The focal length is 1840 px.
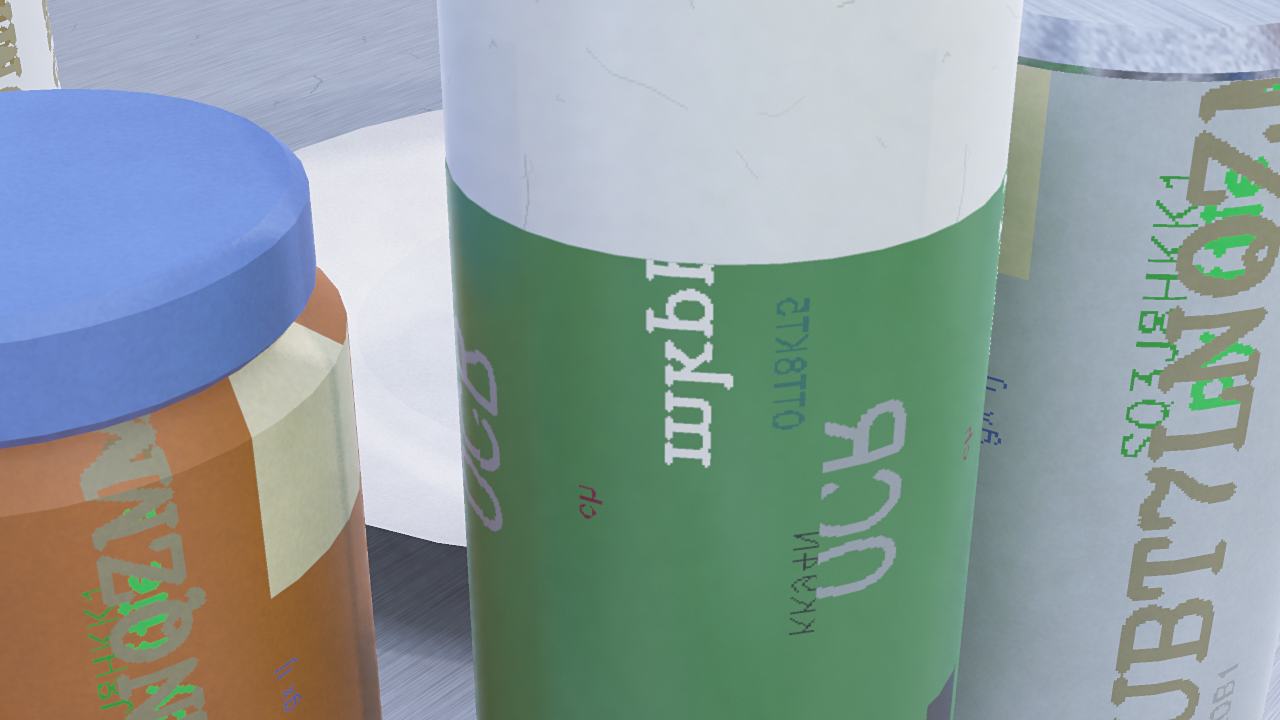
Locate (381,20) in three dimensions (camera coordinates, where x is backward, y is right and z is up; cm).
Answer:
(-60.5, -8.5, 11.2)

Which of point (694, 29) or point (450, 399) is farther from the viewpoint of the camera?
point (450, 399)

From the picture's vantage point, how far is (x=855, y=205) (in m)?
0.17

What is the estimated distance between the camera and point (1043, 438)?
23.3 cm

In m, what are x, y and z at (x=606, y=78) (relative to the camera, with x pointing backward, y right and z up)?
(-0.166, -0.003, 0.025)

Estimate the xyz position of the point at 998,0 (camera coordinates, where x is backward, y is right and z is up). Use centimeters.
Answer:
(-17.5, 3.4, 3.4)

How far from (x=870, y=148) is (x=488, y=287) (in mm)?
42

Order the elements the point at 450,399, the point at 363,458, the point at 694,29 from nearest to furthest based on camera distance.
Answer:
the point at 694,29
the point at 363,458
the point at 450,399

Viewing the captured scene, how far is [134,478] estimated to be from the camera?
0.19m

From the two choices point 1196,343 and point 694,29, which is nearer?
point 694,29

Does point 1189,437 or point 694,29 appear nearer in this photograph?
point 694,29

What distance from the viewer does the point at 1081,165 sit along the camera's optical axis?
0.21 meters

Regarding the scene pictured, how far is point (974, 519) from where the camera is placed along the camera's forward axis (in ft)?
0.80

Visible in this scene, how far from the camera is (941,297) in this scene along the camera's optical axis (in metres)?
0.18

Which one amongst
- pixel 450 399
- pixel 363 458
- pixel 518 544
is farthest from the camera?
pixel 450 399

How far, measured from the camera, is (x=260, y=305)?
0.664ft

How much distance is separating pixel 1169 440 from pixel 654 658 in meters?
0.08

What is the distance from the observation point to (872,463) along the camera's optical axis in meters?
0.19

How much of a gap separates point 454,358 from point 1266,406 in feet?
0.64

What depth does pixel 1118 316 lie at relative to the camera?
22.3 centimetres

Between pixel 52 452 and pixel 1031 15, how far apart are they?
12.0 cm

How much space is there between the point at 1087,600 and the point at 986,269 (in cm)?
7.1

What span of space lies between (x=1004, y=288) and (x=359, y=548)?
8.7 cm
